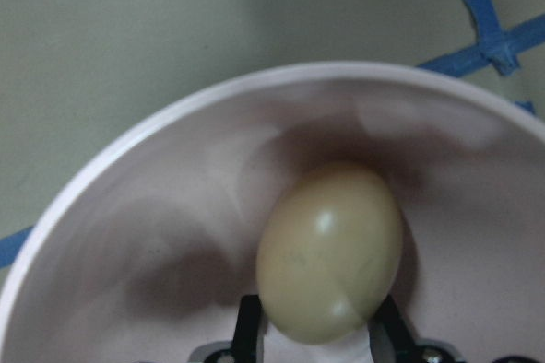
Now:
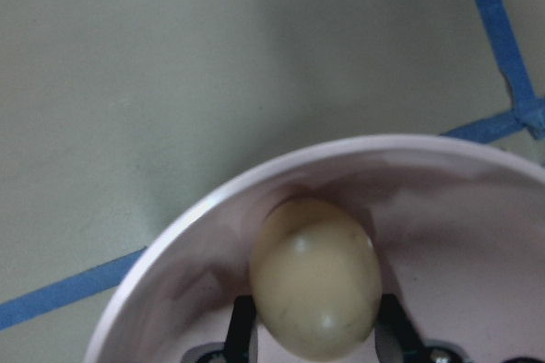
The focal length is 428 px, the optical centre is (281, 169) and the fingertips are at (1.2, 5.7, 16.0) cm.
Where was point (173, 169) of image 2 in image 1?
[114, 117]
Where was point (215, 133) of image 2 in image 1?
[157, 75]
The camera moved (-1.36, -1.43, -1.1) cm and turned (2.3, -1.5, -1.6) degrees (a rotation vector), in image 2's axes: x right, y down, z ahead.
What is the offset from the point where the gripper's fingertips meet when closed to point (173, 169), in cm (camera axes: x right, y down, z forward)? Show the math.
Same point in image 1: (114, 117)
Lens distortion: small
Without the rotation = (114, 117) rotated by (-2.3, 1.5, 1.6) degrees = (129, 130)
Shift in x = 129 - 173 = -44 px
Pixels from centre = 129 - 281 = -152 px
Depth = (focal length * move right - pixels from centre * move ahead) / shift = (428 * (-1.36) - (-152) * (-1.1)) / (-44) = (-582.08 - 167.2) / (-44) = -749.28 / (-44) = 17.0 cm
Right of the camera = (x - centre x) * depth / focal length = (173 - 281) * 17.0 / 428 = -4.3 cm
Down from the camera = (y - centre y) * depth / focal length = (169 - 169) * 17.0 / 428 = 0.0 cm
Offset = (right, down, depth) - fingertips = (-4.3, 0.0, 17.0) - (1.2, 5.7, 16.0) = (-5.5, -5.7, 1.0) cm
Between the fingers? no
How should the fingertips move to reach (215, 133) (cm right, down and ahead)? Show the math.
Same point in image 1: (157, 75)
Lens distortion: small
Without the rotation = (157, 75) rotated by (-2.3, 1.5, 1.6) degrees = (172, 90)
Shift in x = 172 - 215 = -43 px
Pixels from centre = 172 - 281 = -109 px
Depth = (focal length * move right - pixels from centre * move ahead) / shift = (428 * (-1.36) - (-109) * (-1.1)) / (-43) = (-582.08 - 119.9) / (-43) = -701.98 / (-43) = 16.3 cm
Right of the camera = (x - centre x) * depth / focal length = (215 - 281) * 16.3 / 428 = -2.5 cm
Down from the camera = (y - centre y) * depth / focal length = (133 - 169) * 16.3 / 428 = -1.4 cm
Offset = (right, down, depth) - fingertips = (-2.5, -1.4, 16.3) - (1.2, 5.7, 16.0) = (-3.7, -7.1, 0.3) cm
Between the fingers? no
